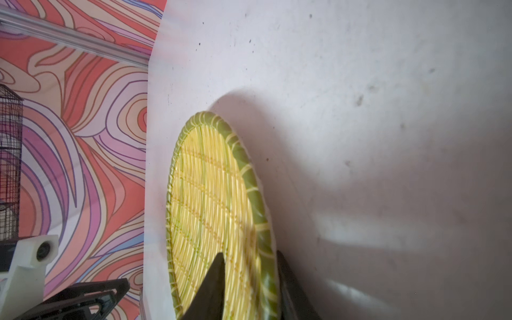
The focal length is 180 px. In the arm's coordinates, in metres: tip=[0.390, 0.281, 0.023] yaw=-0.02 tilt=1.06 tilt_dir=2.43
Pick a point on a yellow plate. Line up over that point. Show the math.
Yellow plate: pixel (210, 193)
Spot straight below the gripper: (256, 263)
Gap right in the image ≈ -0.053 m
Gap up in the image ≈ 0.032 m
Image right, in the arm's axes = (cos(yaw), sin(yaw)) = (cos(-0.02), sin(-0.02)) = (1.000, -0.020)
Image up, in the arm's axes = (-sin(yaw), cos(yaw)) = (0.020, 1.000)
Move = gap right × image right + gap up × image up = -0.053 × (1.000, -0.020) + 0.032 × (0.020, 1.000) = (-0.052, 0.033) m
Goal = tip + move = (0.390, 0.281) + (-0.052, 0.033) = (0.338, 0.314) m
Length of the move = √((-0.052)² + 0.033²) = 0.062 m
Lined up to begin with (within 0.02 m)? 0.062 ≥ 0.02, so no
